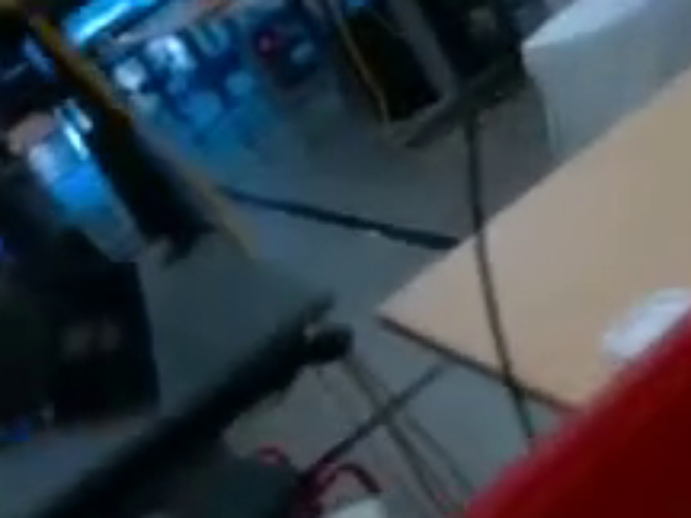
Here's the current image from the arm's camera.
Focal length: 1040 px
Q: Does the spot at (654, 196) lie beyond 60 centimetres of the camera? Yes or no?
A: Yes
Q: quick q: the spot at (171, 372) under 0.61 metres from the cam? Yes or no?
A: No
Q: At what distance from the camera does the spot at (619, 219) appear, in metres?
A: The depth is 1.031 metres.
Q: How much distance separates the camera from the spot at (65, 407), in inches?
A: Looks like 15.1 inches.
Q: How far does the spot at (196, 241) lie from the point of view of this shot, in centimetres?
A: That's 135.4 centimetres.
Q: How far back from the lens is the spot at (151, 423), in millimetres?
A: Roughly 943 millimetres.
